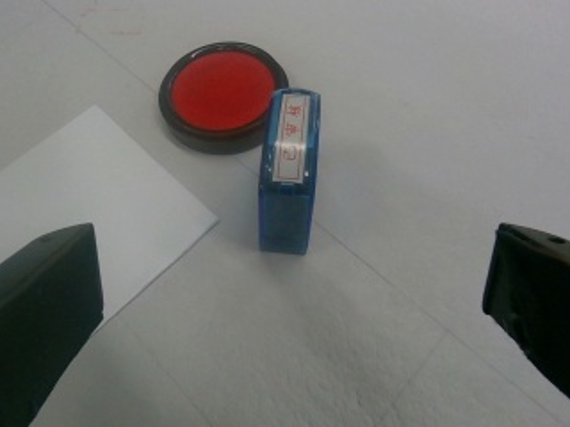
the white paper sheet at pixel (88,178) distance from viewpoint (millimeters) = 199
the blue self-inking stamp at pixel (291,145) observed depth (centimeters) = 13
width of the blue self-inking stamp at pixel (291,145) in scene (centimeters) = 2
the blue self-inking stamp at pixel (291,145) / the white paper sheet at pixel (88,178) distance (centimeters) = 12
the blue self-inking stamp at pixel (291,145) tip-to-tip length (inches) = 3
